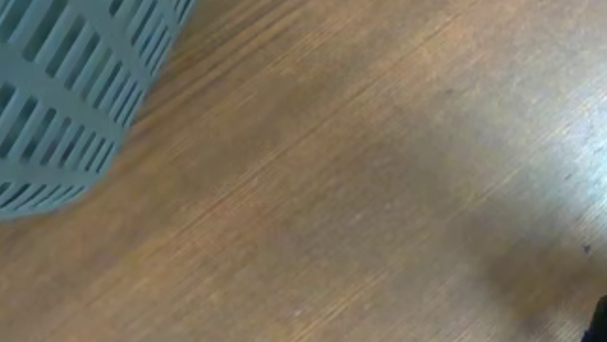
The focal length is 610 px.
Operator: What's the camera's distance to point 8,316? Answer in a sentence.
Robot: It's 402 mm away.
Operator: depth of point 348,124
Answer in a sentence.
Robot: The depth is 416 mm.
Operator: Can you tell how far point 493,207 is from the camera? Tell me briefly.
Robot: Maybe 410 mm.
Operator: Please tell me the depth of point 190,156 as seen from the camera. Tell me briefly.
Robot: Approximately 414 mm.
Operator: What's the camera depth reading for point 132,155? Answer in a sentence.
Robot: The depth is 414 mm.
Operator: Camera distance of point 352,156? Tell me briefly.
Robot: Maybe 414 mm.
Operator: Depth reading at point 294,316? Answer in a sentence.
Robot: I'd estimate 402 mm.
